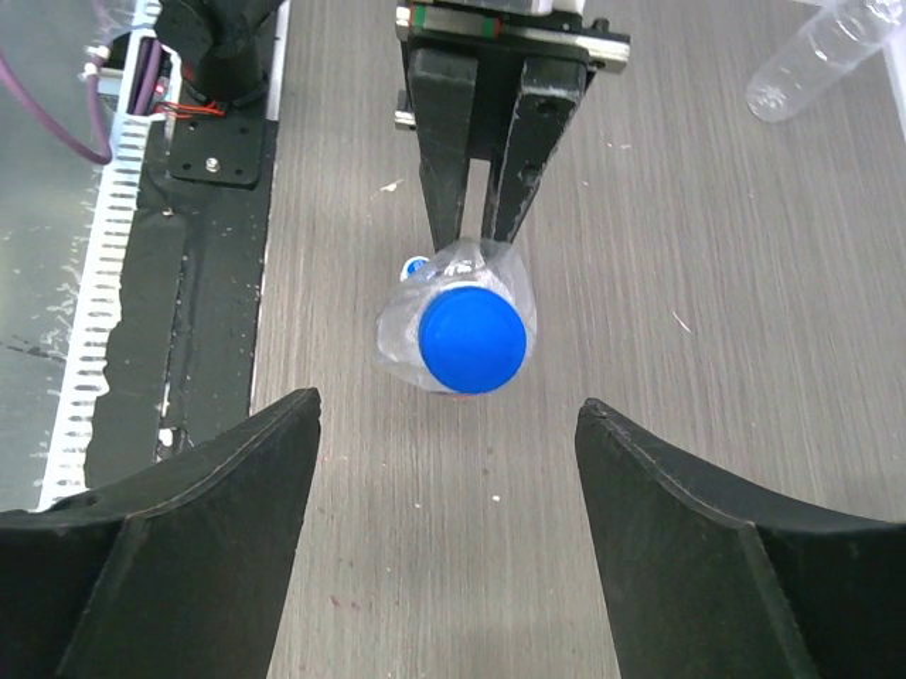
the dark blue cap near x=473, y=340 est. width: 1.2 in
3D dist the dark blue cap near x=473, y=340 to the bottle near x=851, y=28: 22.2 in
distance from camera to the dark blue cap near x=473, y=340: 6.0 in
